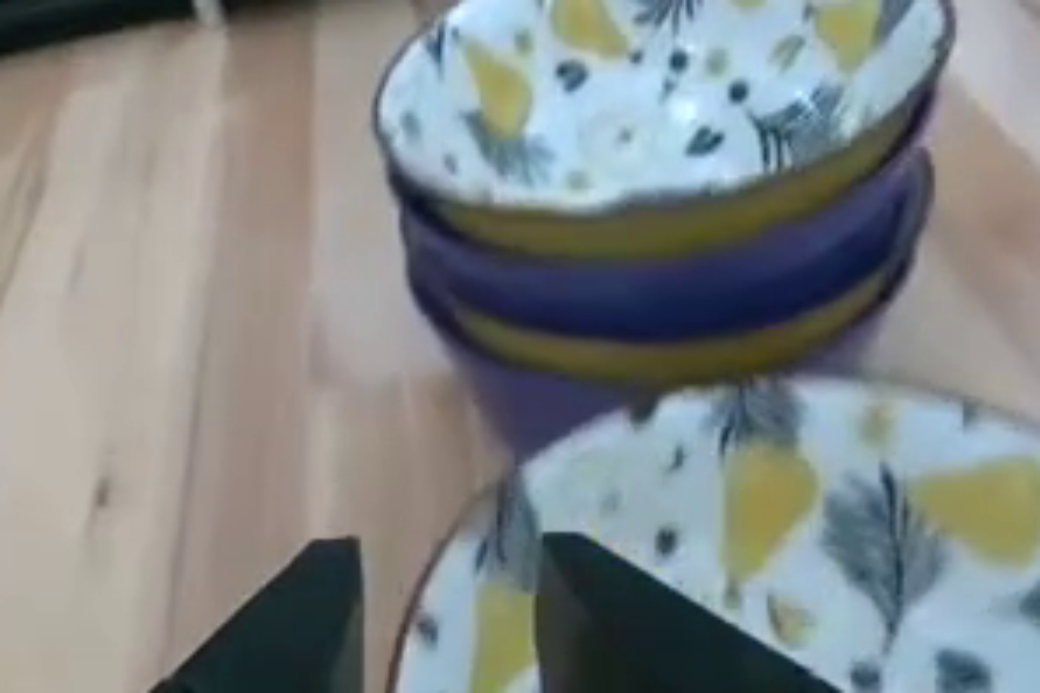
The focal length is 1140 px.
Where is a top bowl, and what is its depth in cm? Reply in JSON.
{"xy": [663, 89], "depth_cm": 29.4}
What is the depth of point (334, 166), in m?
0.42
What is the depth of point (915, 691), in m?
0.19
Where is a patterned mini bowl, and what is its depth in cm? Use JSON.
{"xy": [761, 337], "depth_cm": 22.6}
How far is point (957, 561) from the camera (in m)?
0.18
